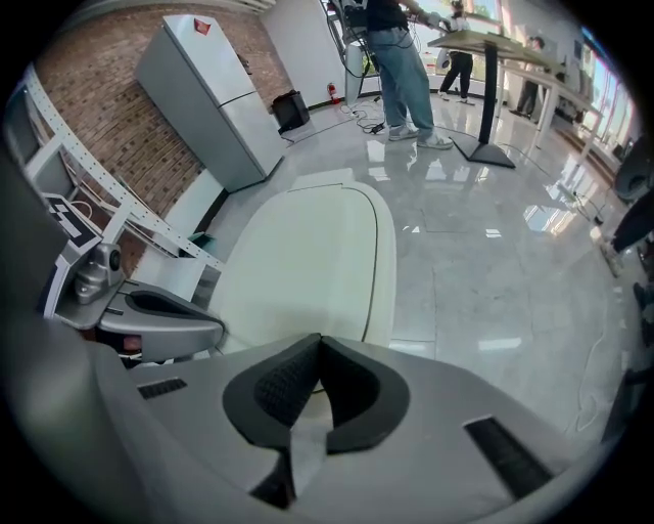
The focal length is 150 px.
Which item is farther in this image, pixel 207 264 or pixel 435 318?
pixel 207 264

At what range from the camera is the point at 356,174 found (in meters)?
0.84

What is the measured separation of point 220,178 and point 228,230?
0.63 meters

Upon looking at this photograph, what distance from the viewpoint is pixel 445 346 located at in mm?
349

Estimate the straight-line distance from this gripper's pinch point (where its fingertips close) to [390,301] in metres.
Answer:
0.07

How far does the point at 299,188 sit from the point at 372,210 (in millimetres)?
122

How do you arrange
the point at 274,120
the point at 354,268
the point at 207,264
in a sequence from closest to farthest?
the point at 354,268, the point at 207,264, the point at 274,120

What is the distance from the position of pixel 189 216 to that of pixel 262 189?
2.189 feet

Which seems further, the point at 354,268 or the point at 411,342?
the point at 411,342

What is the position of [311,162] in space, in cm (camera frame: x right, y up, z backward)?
(-10.6, 77.5, -110.6)

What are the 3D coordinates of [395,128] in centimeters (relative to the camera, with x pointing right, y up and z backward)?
(51.6, 94.7, -85.5)

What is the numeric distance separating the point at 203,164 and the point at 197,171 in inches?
3.46

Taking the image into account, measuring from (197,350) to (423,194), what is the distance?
87.0 cm

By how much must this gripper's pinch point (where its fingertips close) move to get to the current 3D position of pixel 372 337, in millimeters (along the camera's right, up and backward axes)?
(45, -8, -5)

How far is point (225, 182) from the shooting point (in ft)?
4.03

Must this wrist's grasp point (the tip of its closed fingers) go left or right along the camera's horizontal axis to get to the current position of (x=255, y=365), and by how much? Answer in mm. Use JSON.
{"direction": "left", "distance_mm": 28}

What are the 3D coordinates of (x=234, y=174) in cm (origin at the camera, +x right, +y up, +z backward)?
(-78.6, 74.4, -113.6)

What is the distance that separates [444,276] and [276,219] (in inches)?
21.16

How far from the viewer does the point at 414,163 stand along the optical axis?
751mm

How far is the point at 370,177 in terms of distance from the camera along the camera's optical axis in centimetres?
79.3

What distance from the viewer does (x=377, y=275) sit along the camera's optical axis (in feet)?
0.42

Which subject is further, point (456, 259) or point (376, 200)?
point (456, 259)

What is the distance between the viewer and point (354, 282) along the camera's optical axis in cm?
12.9

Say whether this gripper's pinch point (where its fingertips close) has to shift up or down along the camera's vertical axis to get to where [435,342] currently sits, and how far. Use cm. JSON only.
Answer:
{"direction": "down", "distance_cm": 19.1}

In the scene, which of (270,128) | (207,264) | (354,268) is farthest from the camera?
(270,128)

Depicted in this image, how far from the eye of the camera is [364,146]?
100.1 cm

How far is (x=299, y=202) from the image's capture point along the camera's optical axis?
208 mm
